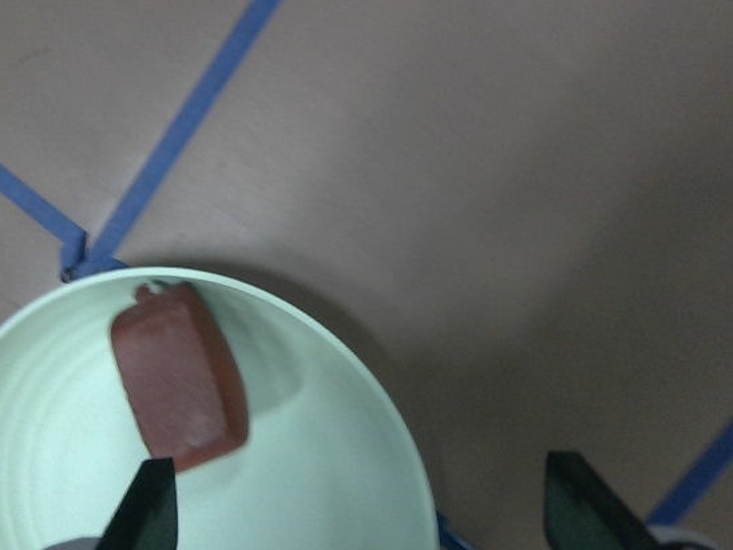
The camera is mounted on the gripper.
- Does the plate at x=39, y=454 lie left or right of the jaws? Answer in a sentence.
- With respect to the fingers, the plate at x=39, y=454 is located on the left.
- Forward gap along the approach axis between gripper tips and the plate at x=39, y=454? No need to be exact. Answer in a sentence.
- Moving straight along its axis, the tool tip reaches the level of the plate at x=39, y=454 after 0.09 m.
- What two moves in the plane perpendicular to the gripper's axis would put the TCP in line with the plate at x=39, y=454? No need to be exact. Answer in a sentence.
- The in-plane displacement from the gripper axis to the plate at x=39, y=454 amounts to 0.12 m left and 0.03 m down.
